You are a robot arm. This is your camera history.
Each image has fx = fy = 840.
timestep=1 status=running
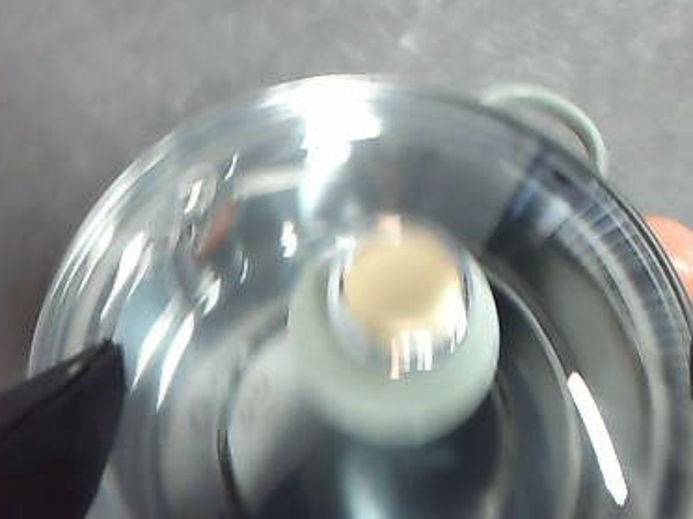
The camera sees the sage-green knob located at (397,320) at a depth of 25.9 cm.
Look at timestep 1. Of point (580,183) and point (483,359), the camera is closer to point (483,359).
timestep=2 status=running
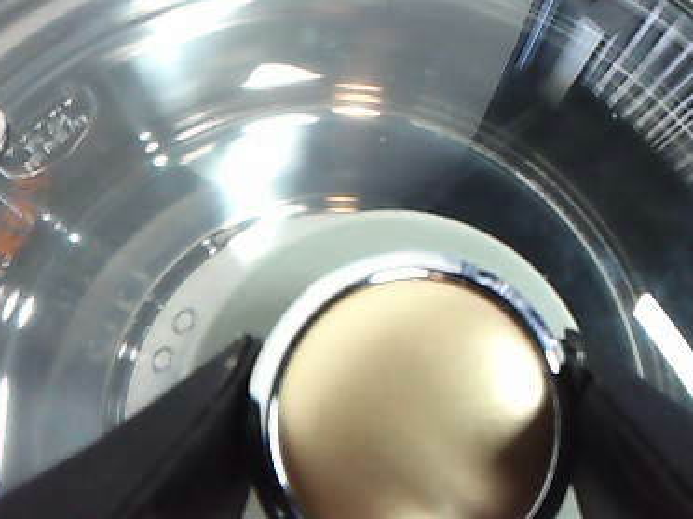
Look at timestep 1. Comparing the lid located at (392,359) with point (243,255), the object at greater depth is point (243,255).
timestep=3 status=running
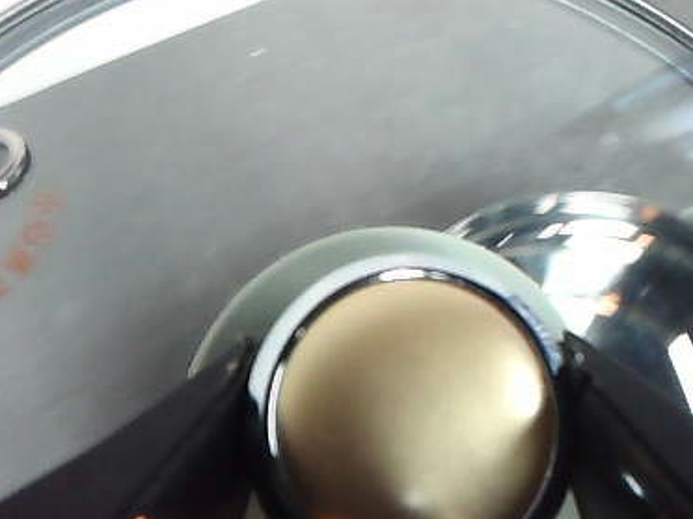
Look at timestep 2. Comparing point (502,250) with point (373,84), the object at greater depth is point (373,84).
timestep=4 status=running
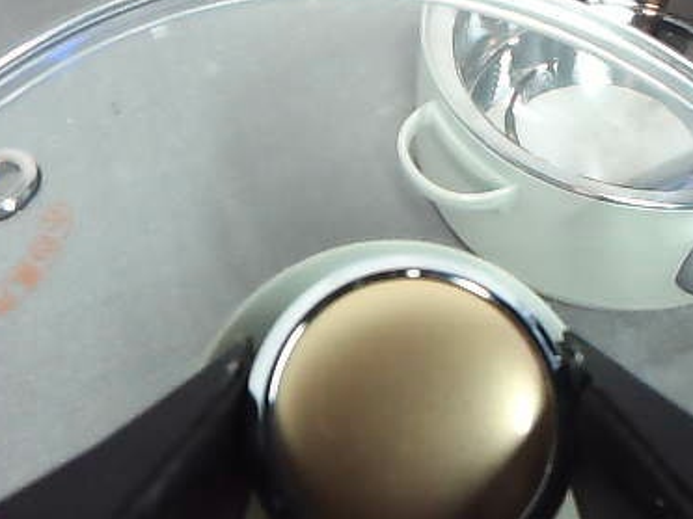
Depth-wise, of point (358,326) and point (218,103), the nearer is point (358,326).
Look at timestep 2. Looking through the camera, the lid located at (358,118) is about 21.4 cm away.
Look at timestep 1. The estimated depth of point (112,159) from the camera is 49.9 cm.
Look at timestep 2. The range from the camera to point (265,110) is 21.0 cm.
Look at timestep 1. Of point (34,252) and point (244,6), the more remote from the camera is point (244,6).
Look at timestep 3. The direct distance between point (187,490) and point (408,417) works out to 2.7 cm.
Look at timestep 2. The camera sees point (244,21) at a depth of 20.0 cm.
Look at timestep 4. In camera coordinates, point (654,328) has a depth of 49.6 cm.
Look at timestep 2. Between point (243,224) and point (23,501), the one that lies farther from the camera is point (243,224).
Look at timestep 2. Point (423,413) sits 11.0 cm from the camera.
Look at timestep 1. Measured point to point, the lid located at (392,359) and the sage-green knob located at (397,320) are 1.2 cm apart.
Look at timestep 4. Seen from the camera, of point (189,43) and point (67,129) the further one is point (189,43).
